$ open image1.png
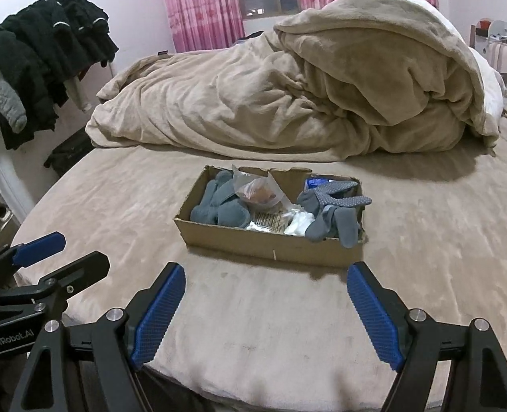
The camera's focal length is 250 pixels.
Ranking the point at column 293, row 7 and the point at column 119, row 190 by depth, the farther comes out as the point at column 293, row 7.
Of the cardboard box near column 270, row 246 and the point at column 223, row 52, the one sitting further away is the point at column 223, row 52.
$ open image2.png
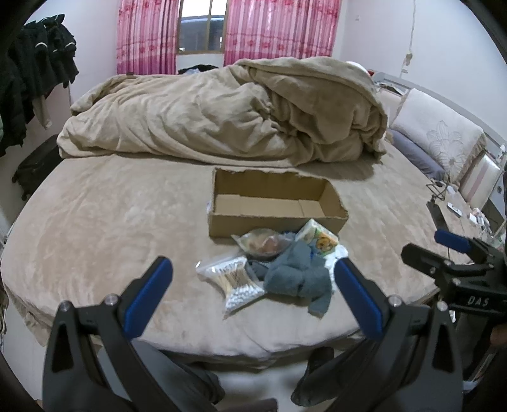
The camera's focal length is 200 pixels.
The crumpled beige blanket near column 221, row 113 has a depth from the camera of 46.5 cm.
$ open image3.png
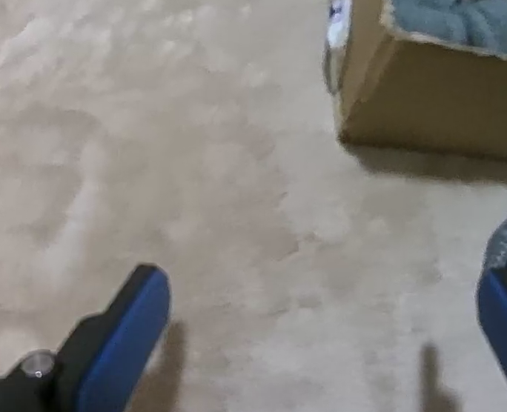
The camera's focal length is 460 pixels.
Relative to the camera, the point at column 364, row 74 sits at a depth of 15.8 cm.
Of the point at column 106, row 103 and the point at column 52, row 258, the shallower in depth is the point at column 52, row 258.
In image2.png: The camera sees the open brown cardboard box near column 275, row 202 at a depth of 43.6 cm.
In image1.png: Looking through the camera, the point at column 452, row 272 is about 26.2 cm away.
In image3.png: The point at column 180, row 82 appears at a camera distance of 20.8 cm.
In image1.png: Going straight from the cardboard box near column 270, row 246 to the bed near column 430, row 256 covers 24.2 cm.
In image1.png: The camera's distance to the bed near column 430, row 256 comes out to 29.2 cm.
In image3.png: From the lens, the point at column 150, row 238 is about 16.9 cm away.
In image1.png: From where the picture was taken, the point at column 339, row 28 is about 31.0 cm away.
